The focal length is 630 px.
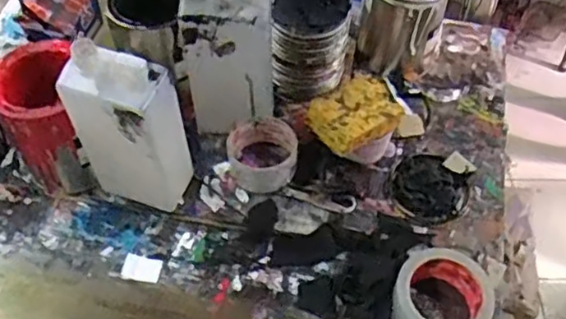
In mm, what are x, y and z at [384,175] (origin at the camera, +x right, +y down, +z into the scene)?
(127, 20, 787)

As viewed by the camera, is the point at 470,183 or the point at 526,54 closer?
the point at 470,183

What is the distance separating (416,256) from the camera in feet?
2.208

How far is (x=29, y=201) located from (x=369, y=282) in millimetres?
412

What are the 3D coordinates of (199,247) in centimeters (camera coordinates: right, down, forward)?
(-9.6, 10.0, 73.4)

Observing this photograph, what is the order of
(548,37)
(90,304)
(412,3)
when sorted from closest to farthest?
1. (90,304)
2. (412,3)
3. (548,37)

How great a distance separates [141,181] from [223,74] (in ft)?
0.493

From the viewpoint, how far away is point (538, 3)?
208.1 centimetres

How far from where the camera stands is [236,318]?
0.692 metres

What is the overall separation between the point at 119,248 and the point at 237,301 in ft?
0.497

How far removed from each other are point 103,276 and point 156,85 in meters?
0.245

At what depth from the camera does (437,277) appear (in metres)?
0.699

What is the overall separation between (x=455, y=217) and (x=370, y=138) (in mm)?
147

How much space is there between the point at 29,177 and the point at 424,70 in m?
0.538

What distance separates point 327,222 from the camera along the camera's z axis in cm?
74.2

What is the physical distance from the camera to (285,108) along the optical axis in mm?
831

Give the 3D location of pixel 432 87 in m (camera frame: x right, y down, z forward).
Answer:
(0.208, -0.100, 0.870)

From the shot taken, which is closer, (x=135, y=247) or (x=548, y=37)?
(x=135, y=247)

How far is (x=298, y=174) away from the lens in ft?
2.533

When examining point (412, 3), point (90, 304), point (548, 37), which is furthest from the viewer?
point (548, 37)

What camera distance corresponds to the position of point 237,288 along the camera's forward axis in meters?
0.708

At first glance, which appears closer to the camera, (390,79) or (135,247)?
(135,247)

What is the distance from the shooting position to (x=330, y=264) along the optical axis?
72.0 cm
